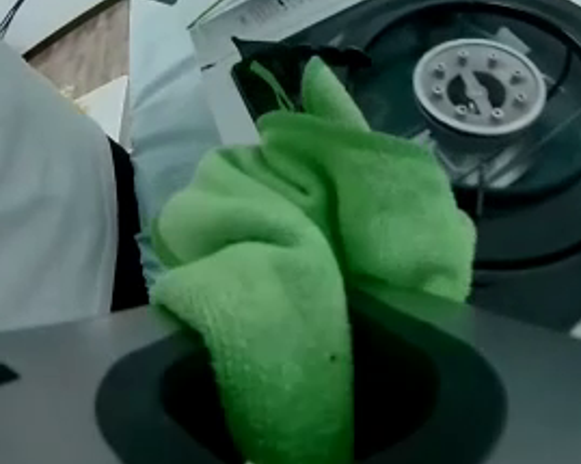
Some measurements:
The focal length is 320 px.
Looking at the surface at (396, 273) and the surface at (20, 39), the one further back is the surface at (20, 39).
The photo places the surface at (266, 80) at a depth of 17.7 centimeters.
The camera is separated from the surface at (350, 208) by 10.5 centimeters.
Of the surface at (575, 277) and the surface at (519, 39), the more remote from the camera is the surface at (519, 39).
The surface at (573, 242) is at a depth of 10.6 centimeters.
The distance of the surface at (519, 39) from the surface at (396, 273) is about 15.2 centimeters.
